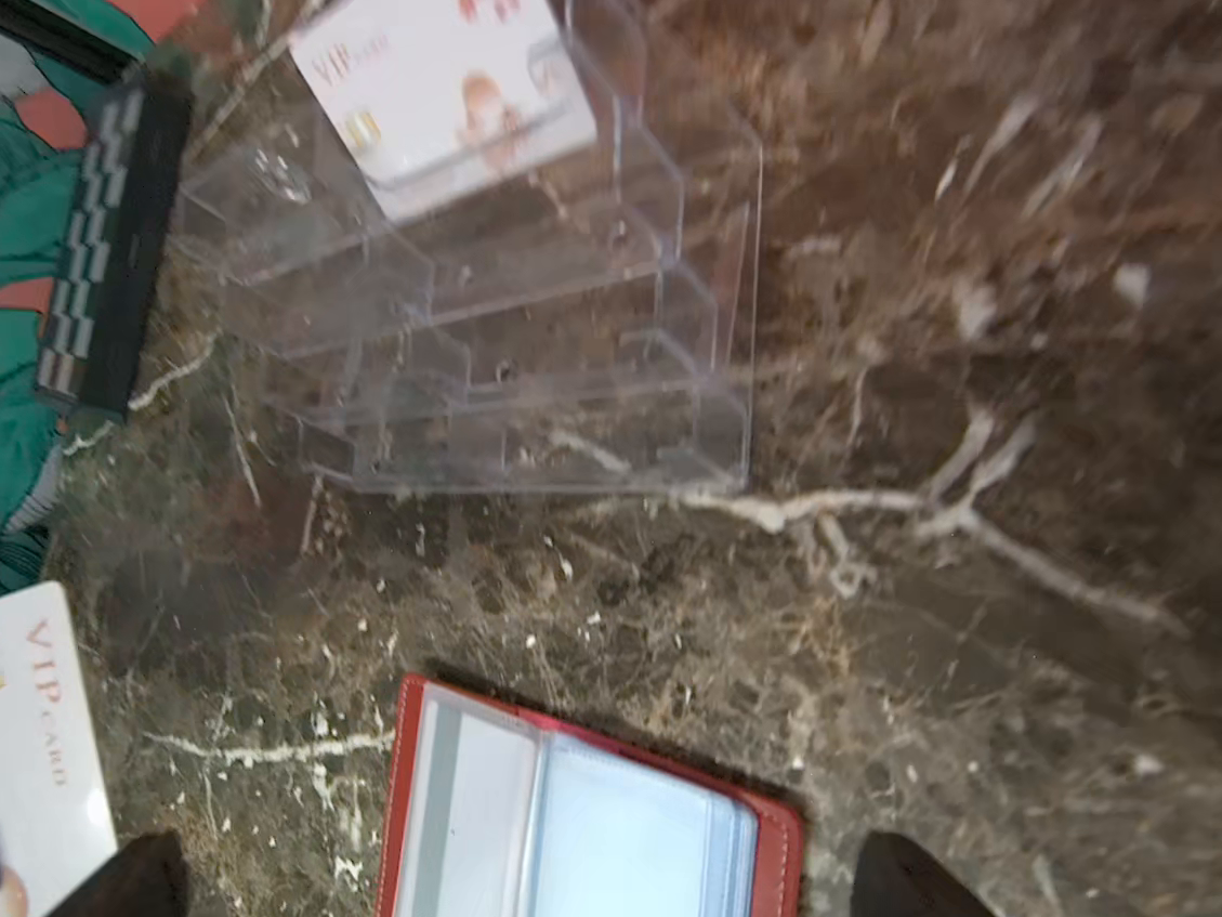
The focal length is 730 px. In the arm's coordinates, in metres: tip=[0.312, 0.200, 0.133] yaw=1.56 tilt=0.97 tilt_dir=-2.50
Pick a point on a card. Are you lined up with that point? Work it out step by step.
Card: at (436, 65)
Spot straight below the gripper: (844, 765)
Gap right in the picture ≈ -0.056 m
Gap up in the picture ≈ 0.167 m
Picture right, in the arm's axes = (cos(yaw), sin(yaw)) = (cos(1.56), sin(1.56)) = (0.011, 1.000)
Picture up, in the arm's axes = (-sin(yaw), cos(yaw)) = (-1.000, 0.011)
Move = gap right × picture right + gap up × picture up = -0.056 × (0.011, 1.000) + 0.167 × (-1.000, 0.011) = (-0.168, -0.054) m
New position = tip + move = (0.312, 0.200) + (-0.168, -0.054) = (0.144, 0.146) m
Distance to move = √((-0.168)² + (-0.054)²) = 0.176 m
Lined up (within 0.02 m)? 0.176 ≥ 0.02, so no
